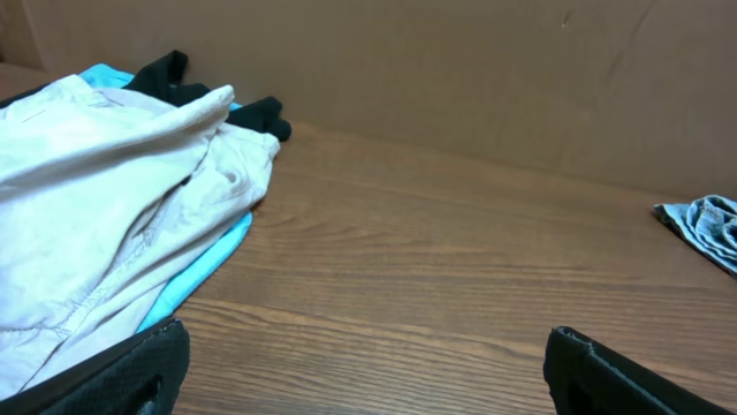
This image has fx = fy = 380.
Input: How far are you from the sky-blue garment near 202,265? Measure from the fingertips. Use cm. Just the number.
Output: 24.2
Input: In gripper-forward terms, how far away is the beige shorts near 105,196 from the tips? Use cm. Just the number.
Output: 17.9
Input: Looking at the gripper, is the beige shorts near 105,196 off to its left or its right?
Output: left
